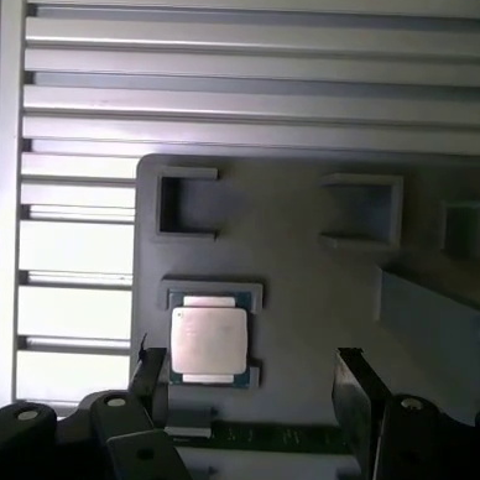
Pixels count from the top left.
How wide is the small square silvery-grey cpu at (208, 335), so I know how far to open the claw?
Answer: About 4.2 cm.
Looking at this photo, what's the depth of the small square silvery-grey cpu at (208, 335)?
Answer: About 26.9 cm.
